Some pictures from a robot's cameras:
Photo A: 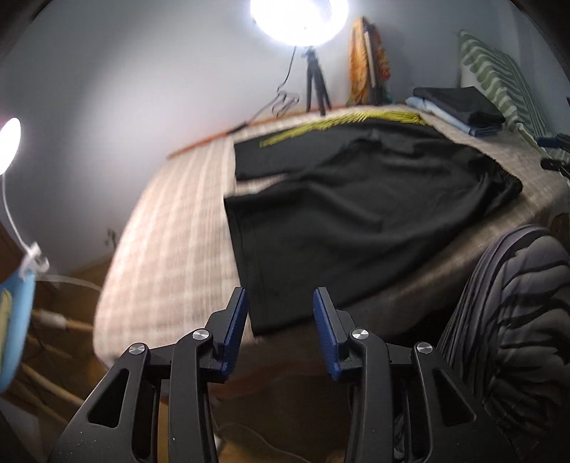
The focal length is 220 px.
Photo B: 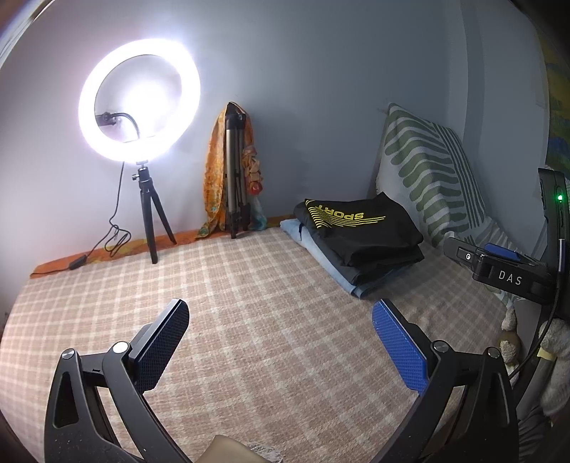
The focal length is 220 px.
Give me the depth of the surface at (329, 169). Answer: 65.5 cm.
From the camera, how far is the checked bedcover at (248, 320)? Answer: 32.6 cm.
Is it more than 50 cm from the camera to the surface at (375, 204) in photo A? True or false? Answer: False.
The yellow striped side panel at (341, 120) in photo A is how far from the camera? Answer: 44.1 cm.
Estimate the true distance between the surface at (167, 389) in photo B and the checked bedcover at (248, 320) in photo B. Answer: 16.9 cm.
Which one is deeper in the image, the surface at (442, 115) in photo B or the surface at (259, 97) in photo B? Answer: The surface at (442, 115) in photo B.
